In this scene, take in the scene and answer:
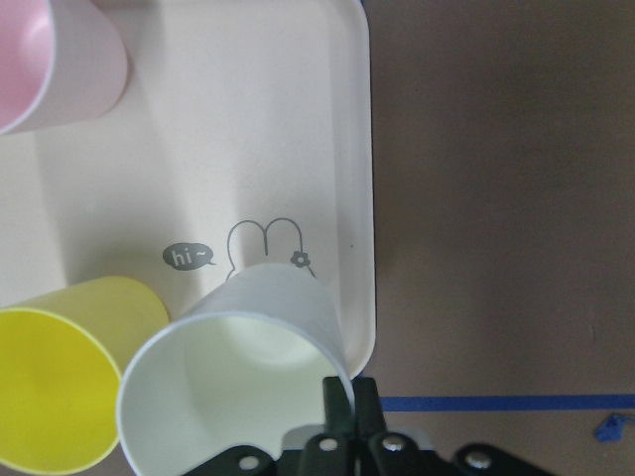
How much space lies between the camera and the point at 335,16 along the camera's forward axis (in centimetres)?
22.7

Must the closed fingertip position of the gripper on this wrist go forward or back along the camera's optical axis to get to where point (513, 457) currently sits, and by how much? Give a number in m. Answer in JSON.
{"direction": "back", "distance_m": 0.053}

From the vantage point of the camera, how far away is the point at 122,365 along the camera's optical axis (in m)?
0.19

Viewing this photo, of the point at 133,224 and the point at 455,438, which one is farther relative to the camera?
the point at 455,438

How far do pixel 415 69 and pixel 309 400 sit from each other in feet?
0.55

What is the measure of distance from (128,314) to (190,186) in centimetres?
7.5

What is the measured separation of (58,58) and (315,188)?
0.13 m

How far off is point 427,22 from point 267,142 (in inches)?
3.94

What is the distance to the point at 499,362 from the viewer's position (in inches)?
10.63

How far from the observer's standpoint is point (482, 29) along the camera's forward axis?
0.751 feet

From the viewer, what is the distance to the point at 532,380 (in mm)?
272

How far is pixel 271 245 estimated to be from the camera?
0.26 metres

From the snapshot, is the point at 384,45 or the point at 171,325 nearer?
the point at 171,325

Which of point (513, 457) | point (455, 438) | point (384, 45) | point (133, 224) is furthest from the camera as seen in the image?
point (455, 438)

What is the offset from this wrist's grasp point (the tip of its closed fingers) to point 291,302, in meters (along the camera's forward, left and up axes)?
(0.005, 0.023, 0.035)

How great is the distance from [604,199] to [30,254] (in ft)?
1.05

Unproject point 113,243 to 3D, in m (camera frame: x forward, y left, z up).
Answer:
(0.259, 0.116, -0.002)

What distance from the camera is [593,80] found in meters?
0.23

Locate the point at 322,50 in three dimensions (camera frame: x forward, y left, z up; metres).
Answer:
(0.233, -0.002, 0.096)

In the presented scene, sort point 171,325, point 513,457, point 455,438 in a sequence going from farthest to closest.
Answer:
point 455,438
point 171,325
point 513,457

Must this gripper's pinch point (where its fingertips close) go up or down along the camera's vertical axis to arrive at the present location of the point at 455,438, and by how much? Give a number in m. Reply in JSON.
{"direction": "down", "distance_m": 0.065}

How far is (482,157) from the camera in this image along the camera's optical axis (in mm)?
244

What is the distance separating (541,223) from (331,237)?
0.11 meters

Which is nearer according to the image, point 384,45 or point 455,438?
point 384,45

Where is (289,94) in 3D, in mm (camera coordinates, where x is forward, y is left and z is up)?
(238, 16, 75)

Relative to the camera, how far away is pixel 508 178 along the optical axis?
0.806 feet

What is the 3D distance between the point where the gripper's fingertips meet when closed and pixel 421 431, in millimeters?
128
